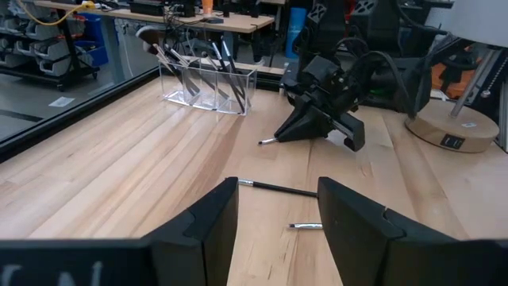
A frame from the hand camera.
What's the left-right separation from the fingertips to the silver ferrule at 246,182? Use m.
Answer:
Left 0.023 m.
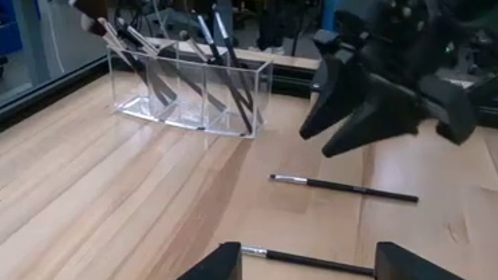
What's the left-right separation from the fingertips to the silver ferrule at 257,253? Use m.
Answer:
Left 0.021 m.
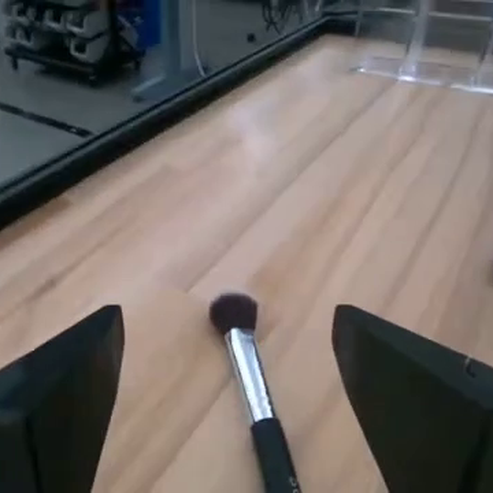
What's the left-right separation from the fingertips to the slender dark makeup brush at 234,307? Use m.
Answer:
Right 0.011 m.
